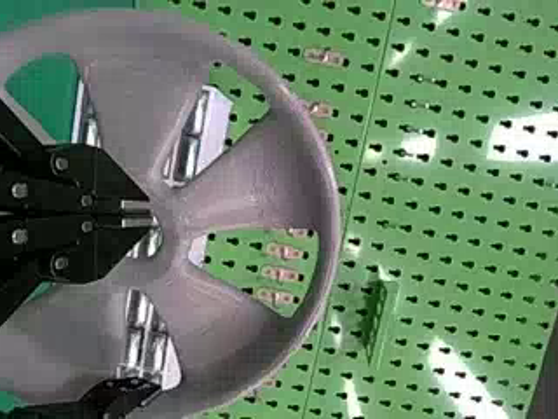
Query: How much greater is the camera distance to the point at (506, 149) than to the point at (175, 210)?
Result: ~18.6 in
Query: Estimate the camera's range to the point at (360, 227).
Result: ~30.5 in
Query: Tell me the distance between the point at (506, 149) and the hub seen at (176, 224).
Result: ~28.6 in
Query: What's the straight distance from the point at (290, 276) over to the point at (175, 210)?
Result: ~21.9 in
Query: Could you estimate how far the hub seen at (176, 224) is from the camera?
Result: ~10.5 in
